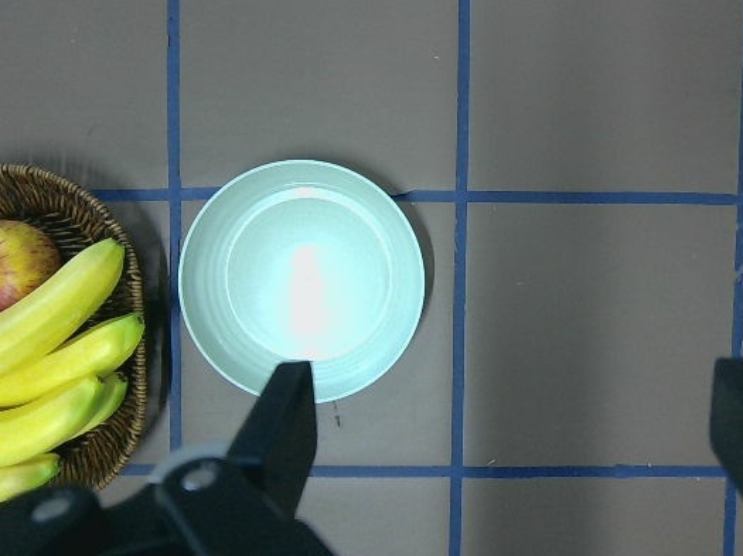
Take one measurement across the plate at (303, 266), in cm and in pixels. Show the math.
Actual size ≈ 19.3 cm
Edges: (179, 280), (423, 280)
Size in pixels = 423 − 179 = 244 px
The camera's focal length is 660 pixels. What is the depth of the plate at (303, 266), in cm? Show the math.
Depth = focal length × actual size ÷ size in pixels = 660 × 19.3 ÷ 244 = 52.2 cm
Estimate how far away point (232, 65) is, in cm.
53.8
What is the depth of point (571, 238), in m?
0.552
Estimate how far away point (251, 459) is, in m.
0.109
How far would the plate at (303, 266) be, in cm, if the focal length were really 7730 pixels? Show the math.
Depth = focal length × actual size ÷ size in pixels = 7730 × 19.3 ÷ 244 = 611.4 cm
